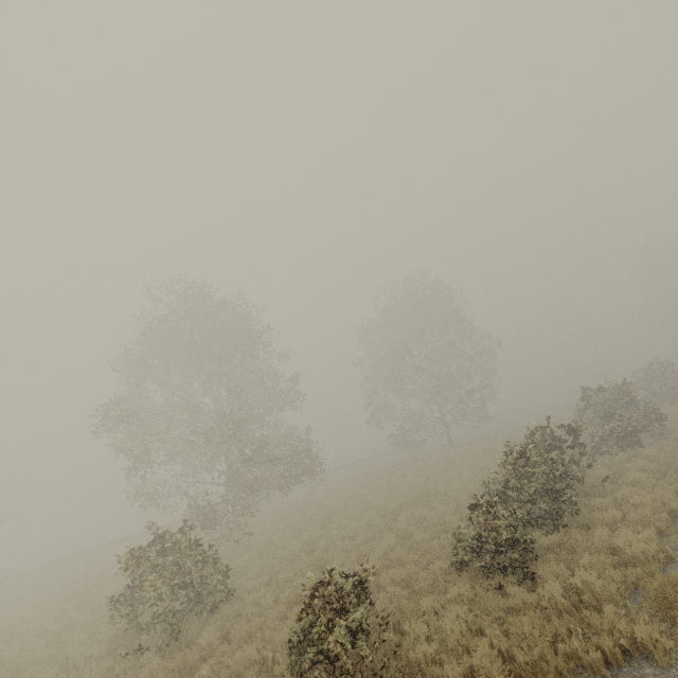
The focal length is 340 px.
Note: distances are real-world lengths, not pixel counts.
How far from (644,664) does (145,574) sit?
1245 centimetres

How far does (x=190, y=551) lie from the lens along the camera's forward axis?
1059cm

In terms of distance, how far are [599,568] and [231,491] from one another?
61.0ft

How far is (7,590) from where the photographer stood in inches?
1034

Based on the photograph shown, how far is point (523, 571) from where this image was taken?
8242 millimetres

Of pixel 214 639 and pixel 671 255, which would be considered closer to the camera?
pixel 214 639

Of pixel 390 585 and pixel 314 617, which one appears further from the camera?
pixel 390 585

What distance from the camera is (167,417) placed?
23.5 m

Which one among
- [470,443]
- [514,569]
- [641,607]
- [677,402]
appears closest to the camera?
[641,607]

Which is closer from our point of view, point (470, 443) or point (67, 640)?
point (67, 640)

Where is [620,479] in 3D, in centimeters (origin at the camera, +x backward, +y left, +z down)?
(-1356, -1125, 562)

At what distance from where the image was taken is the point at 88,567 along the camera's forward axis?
87.0 feet

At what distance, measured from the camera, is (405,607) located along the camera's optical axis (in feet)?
26.8

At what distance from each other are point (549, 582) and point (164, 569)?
1069cm

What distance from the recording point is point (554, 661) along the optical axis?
206 inches

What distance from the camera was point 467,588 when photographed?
8.12 m

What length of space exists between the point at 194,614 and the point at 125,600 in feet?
8.86

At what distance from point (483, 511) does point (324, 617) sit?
5.13 meters

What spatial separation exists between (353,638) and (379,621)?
0.61 meters

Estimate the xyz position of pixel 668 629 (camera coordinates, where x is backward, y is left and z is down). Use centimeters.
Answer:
(-584, -568, 501)

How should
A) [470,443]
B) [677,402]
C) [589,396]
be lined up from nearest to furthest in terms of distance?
[589,396] → [677,402] → [470,443]

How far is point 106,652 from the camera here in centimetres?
1069
